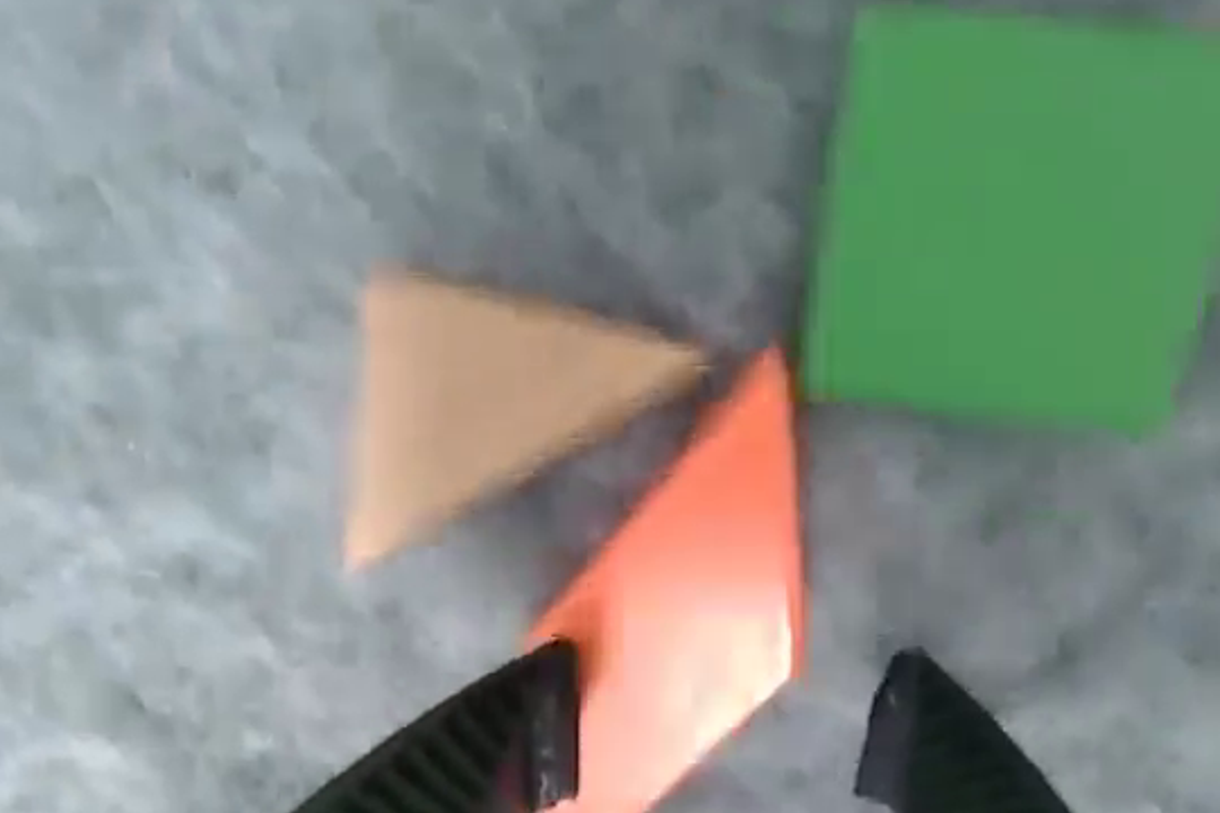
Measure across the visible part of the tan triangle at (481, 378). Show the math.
Physical span ≈ 2.5 cm
Opposite edges: (423, 277), (535, 470)
Span in the image = √((535 - 423)² + (470 - 277)²) = 223 px
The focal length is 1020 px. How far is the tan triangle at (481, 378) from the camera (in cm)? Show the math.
Distance from the camera = focal length × physical span / span in the image = 1020 × 2.5 / 223 = 11.4 cm
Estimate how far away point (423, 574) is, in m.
0.128
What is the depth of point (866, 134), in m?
0.100
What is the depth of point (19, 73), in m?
0.111
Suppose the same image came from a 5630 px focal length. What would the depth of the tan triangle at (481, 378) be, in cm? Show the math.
Distance from the camera = focal length × physical span / span in the image = 5630 × 2.5 / 223 = 63.1 cm
